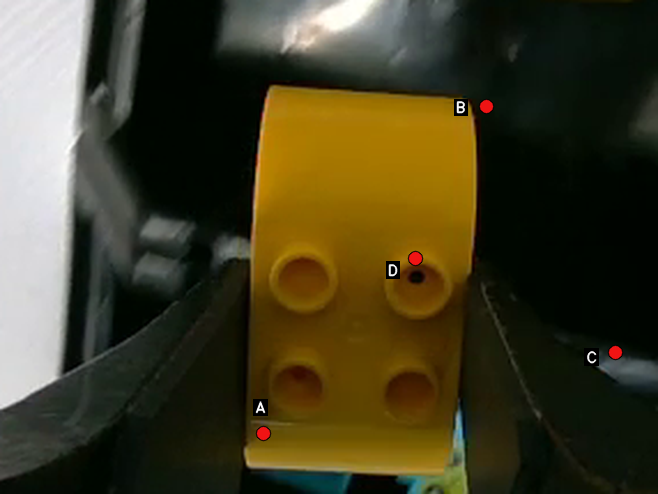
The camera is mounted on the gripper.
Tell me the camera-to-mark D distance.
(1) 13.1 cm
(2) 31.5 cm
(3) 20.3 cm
1
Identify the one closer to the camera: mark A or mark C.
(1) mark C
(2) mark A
2
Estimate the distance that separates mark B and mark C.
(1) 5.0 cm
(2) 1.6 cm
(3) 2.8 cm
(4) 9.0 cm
4
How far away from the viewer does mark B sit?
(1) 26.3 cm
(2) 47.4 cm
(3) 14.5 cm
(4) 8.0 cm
1
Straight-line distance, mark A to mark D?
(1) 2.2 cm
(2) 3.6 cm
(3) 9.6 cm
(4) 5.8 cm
2
